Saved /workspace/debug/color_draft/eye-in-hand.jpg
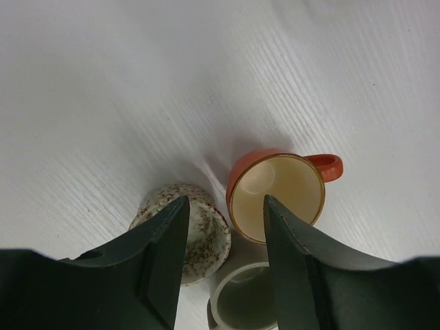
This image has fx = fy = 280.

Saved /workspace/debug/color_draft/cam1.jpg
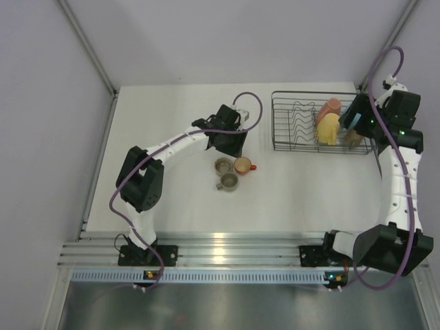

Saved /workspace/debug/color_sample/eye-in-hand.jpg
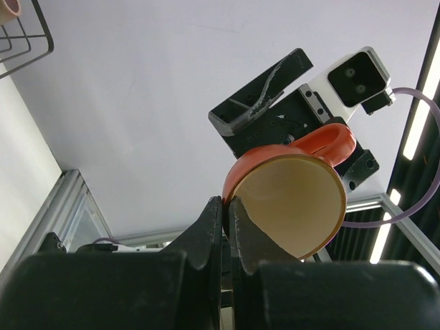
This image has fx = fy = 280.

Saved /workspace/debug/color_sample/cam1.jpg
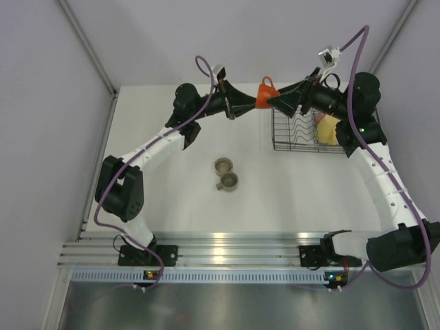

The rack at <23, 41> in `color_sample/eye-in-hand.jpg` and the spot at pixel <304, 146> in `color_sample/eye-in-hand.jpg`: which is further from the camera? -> The rack at <23, 41> in `color_sample/eye-in-hand.jpg`.
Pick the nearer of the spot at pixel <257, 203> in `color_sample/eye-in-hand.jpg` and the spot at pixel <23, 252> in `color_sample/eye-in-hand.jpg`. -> The spot at pixel <257, 203> in `color_sample/eye-in-hand.jpg`.
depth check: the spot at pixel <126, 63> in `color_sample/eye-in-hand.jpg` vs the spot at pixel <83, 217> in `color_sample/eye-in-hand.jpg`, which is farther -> The spot at pixel <83, 217> in `color_sample/eye-in-hand.jpg`.
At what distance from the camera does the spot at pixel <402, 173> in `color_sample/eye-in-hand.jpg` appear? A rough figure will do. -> 2415 millimeters.
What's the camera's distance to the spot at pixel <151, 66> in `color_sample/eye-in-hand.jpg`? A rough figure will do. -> 621 millimeters.
